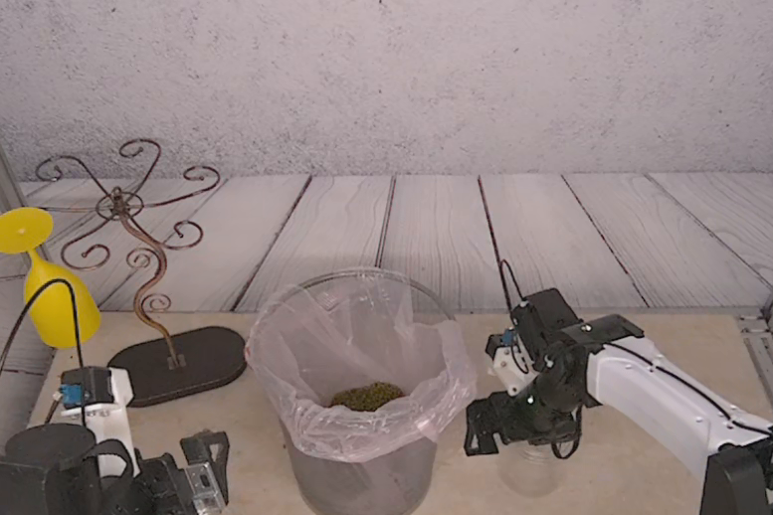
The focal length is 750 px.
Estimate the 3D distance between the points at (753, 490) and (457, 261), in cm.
71.4
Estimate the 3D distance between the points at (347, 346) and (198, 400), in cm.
30.3
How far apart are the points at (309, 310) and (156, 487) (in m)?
0.358
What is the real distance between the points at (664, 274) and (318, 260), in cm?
56.2
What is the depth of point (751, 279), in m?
1.233
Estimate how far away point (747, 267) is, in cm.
121.5
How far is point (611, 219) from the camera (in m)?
1.141
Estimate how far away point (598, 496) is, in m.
1.017
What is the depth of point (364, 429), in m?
0.757
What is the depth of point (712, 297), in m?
1.260
